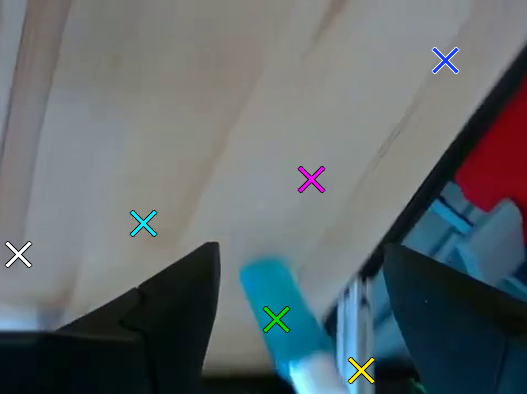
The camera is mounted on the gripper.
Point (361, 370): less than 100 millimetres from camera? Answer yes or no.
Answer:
no
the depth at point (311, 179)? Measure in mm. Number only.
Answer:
197
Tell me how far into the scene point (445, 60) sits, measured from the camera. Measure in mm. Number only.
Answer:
188
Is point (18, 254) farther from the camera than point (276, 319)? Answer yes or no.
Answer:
no
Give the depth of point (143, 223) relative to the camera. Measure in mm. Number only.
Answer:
173
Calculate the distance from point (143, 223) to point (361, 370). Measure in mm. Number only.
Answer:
186
